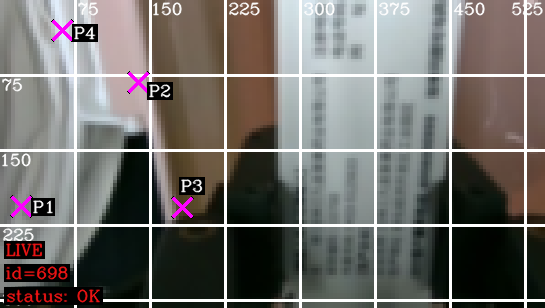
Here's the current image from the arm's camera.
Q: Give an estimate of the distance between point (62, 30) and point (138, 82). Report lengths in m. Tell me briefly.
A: Somewhere around 0.038 m.
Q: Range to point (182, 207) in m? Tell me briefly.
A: 0.106 m.
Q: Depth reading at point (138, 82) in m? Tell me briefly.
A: I'd say 0.096 m.
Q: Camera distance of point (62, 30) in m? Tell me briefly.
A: The camera is 0.118 m from point (62, 30).
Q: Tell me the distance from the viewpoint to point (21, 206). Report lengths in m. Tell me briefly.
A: It's roughly 0.295 m from the lens.
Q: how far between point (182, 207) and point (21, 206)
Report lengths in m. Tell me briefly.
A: Just about 0.237 m.
